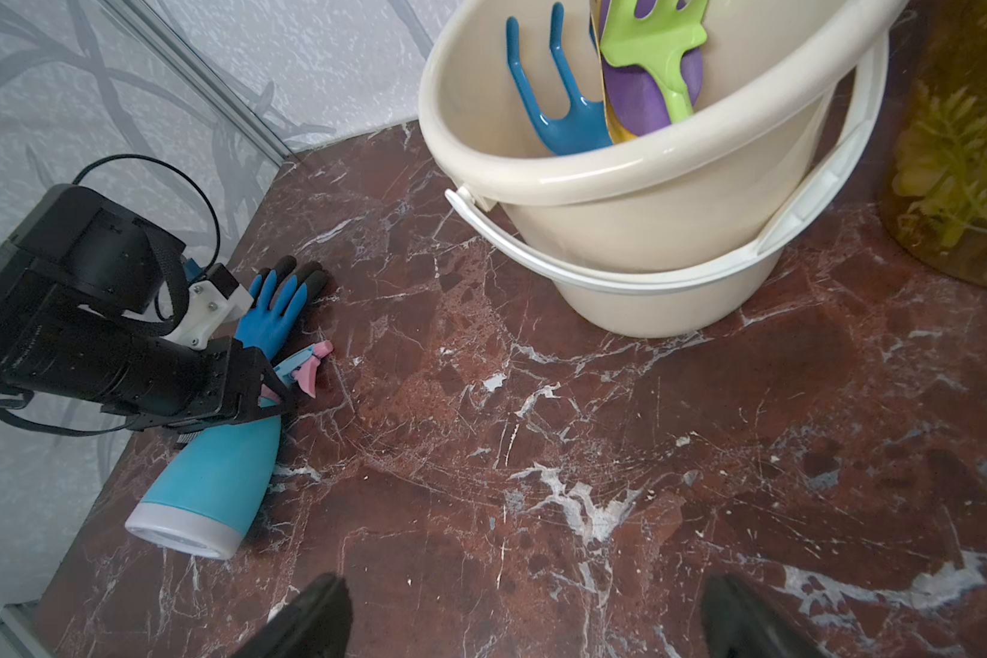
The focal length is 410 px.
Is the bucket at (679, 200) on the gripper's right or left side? Right.
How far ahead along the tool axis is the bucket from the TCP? ~4.6 inches.
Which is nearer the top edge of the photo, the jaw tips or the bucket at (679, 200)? The bucket at (679, 200).
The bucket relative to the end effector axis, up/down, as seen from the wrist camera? 2.7 inches up.
